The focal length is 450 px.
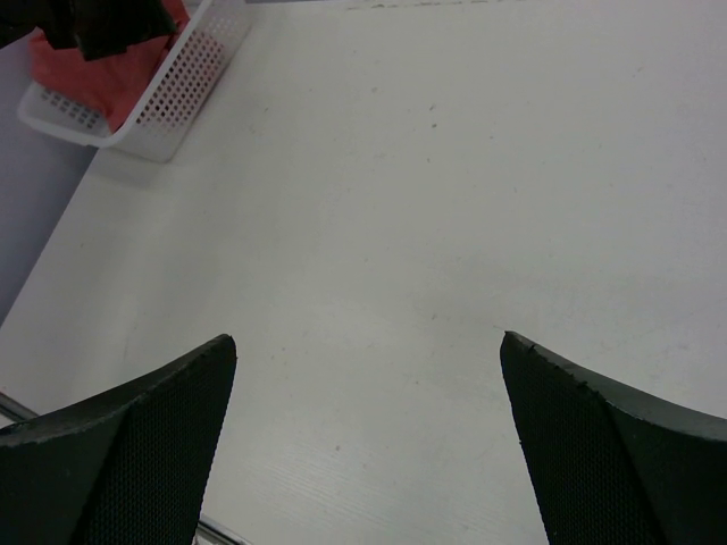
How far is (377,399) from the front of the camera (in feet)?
1.443

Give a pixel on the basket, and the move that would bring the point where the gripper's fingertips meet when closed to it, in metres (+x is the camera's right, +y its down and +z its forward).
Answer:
(186, 80), offset (-0.262, -0.300, 0.477)

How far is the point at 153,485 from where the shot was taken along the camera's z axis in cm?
9.3

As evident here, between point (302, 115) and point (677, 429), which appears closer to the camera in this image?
point (677, 429)

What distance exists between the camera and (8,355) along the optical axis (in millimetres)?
644

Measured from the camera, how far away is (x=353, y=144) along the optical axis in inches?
21.98

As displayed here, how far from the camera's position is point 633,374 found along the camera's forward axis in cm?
37.3

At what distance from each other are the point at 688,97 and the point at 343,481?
506 mm

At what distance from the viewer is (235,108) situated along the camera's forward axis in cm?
65.8

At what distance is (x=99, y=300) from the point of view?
2.030 ft

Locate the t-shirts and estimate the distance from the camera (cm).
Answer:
[107, 74], 67.9 cm

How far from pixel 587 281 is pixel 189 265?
472mm

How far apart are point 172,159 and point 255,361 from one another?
0.361m

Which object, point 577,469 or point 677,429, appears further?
point 577,469

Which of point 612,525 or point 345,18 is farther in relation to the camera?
point 345,18

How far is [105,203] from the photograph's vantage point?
2.252 ft

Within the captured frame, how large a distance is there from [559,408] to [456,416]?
0.321m

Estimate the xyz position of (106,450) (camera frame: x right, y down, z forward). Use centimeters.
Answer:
(-4.6, 3.0, 7.7)

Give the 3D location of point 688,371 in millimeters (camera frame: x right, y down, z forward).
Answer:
(258, 75, 361)
